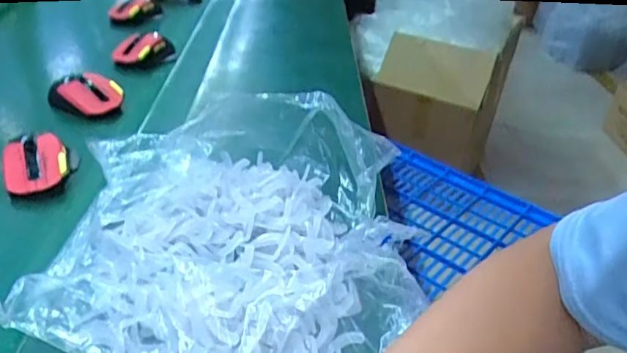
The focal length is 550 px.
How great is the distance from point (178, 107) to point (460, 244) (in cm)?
55.9

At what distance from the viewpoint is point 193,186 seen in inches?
22.53

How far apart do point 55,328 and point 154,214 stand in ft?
0.51

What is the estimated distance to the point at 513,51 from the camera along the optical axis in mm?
1866

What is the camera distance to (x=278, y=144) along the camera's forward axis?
2.040 ft

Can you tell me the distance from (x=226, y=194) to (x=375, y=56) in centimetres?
142.5

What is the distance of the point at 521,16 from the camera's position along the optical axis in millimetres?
1853

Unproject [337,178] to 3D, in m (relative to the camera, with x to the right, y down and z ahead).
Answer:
(0.027, 0.002, 0.623)

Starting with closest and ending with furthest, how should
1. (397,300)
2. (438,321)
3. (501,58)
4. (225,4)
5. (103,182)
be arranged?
(438,321) < (397,300) < (103,182) < (225,4) < (501,58)

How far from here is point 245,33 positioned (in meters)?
1.37

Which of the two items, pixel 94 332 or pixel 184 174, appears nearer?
pixel 94 332

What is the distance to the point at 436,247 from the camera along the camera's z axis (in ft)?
3.28

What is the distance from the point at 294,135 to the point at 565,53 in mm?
2257

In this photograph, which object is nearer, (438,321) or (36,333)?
(438,321)

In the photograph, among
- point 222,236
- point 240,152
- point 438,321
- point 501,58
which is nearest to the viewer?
point 438,321

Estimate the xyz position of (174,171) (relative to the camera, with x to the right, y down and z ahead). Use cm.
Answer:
(-14.9, -0.5, 58.8)

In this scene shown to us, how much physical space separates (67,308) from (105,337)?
0.140ft

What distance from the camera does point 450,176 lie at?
1196 mm

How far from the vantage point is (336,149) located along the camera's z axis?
63.7cm

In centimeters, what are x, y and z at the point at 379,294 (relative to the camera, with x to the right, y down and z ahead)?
(5.7, 10.2, 47.5)

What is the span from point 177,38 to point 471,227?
742 mm

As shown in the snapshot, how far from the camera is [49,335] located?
0.40m

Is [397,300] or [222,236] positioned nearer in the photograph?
[397,300]
